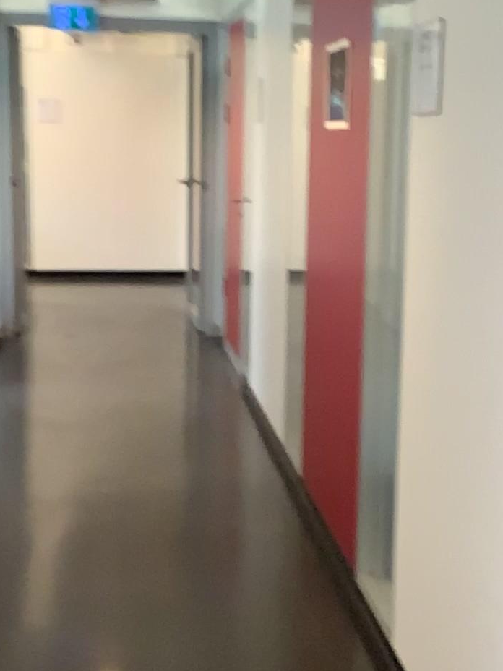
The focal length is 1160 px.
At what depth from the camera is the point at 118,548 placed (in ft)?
13.2

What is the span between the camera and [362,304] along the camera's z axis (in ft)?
11.4

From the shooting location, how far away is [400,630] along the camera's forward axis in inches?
120

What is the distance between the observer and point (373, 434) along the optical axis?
3.26 m

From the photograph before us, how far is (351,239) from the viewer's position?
3.70m

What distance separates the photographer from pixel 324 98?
4.07 meters

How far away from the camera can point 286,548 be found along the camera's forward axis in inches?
159

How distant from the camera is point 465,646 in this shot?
2470 mm
